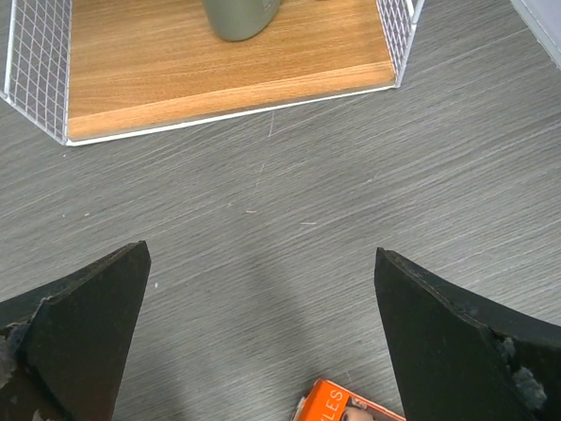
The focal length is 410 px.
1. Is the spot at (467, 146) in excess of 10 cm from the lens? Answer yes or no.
yes
